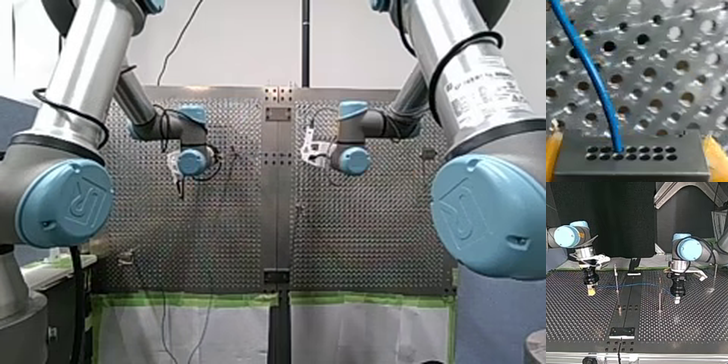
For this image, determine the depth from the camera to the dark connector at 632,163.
4.3 in.

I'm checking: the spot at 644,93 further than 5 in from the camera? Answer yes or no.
yes

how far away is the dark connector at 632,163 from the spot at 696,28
Estimated: 5.9 in.

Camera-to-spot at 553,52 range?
The spot at 553,52 sits about 9.3 in away.

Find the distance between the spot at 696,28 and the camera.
Close to 9.6 in.

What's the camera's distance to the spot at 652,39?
The spot at 652,39 sits about 9.5 in away.

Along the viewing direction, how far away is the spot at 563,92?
9.6 in.

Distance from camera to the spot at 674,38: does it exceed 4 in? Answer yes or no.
yes

